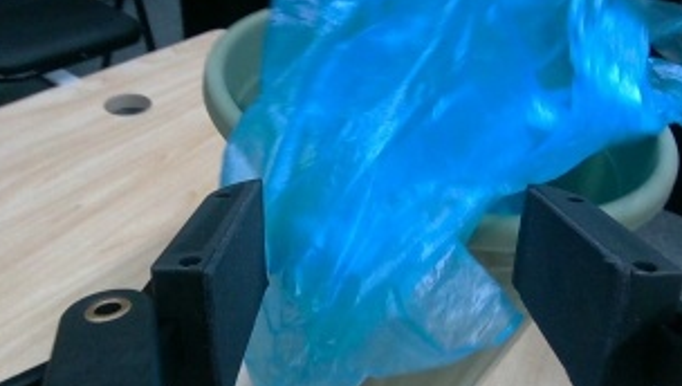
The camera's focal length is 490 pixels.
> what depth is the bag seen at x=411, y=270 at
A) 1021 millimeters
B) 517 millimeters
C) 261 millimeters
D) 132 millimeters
D
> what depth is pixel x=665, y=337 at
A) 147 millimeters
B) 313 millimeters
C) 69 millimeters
C
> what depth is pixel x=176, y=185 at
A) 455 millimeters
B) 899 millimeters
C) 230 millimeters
A
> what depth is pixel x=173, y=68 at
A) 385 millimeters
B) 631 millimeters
B
